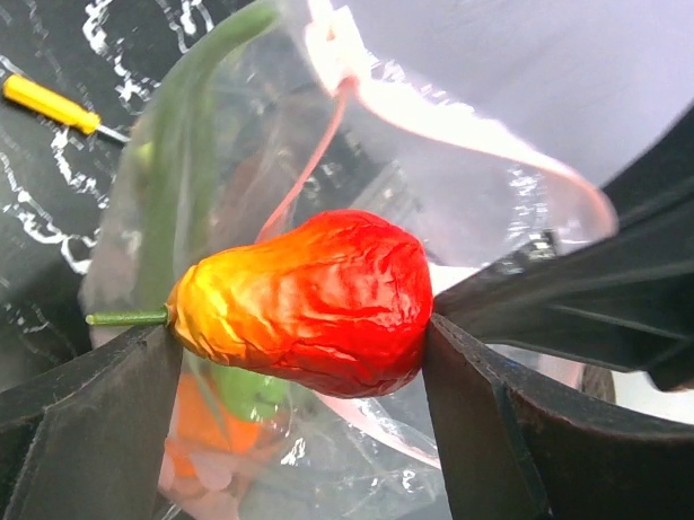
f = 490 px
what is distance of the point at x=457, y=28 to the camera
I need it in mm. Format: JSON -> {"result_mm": 565}
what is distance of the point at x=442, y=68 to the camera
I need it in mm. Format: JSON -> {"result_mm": 598}
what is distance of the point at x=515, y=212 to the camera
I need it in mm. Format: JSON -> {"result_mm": 145}
